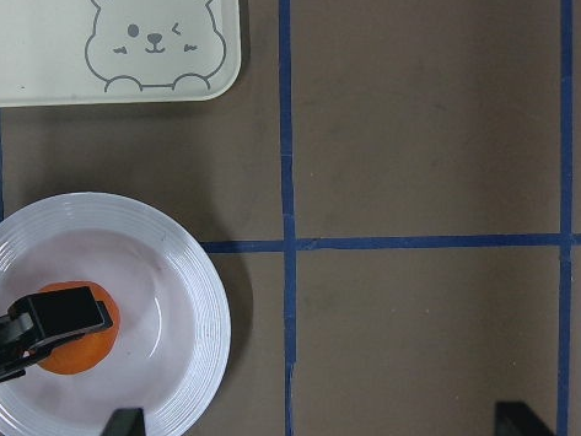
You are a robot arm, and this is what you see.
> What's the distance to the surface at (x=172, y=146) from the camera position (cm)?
47.8 cm.
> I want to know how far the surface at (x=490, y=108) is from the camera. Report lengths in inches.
19.2 in.
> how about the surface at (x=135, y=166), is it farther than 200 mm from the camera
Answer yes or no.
Yes.
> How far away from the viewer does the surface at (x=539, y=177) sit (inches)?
19.4 in.
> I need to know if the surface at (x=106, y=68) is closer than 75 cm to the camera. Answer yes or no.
Yes.
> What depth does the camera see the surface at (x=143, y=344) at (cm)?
48.5 cm.
